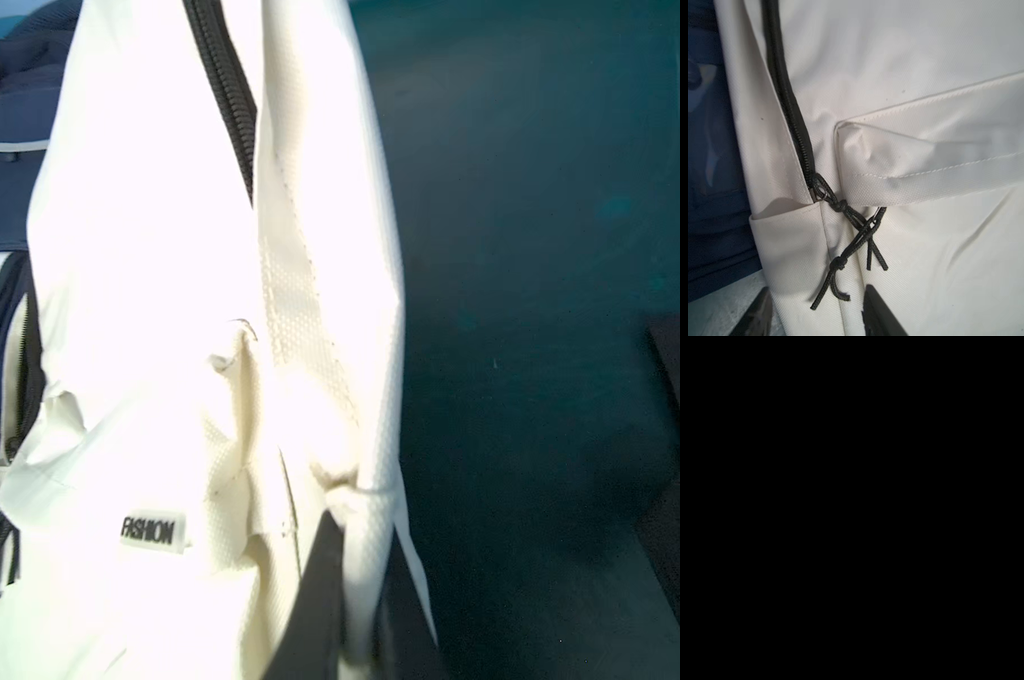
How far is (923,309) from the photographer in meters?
0.18

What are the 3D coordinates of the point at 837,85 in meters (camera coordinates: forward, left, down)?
(0.116, 0.012, -0.047)

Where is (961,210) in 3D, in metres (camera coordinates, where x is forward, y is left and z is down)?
(0.174, -0.084, 0.033)

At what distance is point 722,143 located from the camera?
0.10m

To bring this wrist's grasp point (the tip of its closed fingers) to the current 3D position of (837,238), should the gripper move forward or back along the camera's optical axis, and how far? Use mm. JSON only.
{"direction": "forward", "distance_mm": 43}

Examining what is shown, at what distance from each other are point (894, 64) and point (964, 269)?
0.18 meters

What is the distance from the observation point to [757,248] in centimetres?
11.6

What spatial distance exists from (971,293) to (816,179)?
191mm

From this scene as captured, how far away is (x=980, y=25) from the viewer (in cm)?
14.2

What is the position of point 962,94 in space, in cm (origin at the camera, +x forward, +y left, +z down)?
(14.4, -6.9, -4.6)

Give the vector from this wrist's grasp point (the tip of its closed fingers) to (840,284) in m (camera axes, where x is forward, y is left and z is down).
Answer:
(0.052, -0.006, 0.031)

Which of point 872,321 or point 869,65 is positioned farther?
point 869,65

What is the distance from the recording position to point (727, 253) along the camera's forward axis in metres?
0.11

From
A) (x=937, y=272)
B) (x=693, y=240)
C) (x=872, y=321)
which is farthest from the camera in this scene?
(x=937, y=272)

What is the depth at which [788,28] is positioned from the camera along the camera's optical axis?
100 mm

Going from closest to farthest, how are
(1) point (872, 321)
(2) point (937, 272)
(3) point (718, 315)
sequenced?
(1) point (872, 321) → (3) point (718, 315) → (2) point (937, 272)

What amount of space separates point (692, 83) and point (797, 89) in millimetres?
60

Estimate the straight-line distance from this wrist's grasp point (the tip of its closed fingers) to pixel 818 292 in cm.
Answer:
5.6

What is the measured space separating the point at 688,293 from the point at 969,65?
0.23 m

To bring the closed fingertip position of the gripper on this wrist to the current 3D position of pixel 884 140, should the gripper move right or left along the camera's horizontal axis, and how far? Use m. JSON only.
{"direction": "right", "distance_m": 0.036}

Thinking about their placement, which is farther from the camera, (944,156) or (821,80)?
(944,156)

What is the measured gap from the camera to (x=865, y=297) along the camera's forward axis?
8.7cm

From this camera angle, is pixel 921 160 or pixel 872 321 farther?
pixel 921 160

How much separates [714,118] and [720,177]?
3.4 cm

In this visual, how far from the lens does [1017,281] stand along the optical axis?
22.8cm

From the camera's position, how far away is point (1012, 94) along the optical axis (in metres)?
0.15

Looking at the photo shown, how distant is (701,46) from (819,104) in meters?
0.07
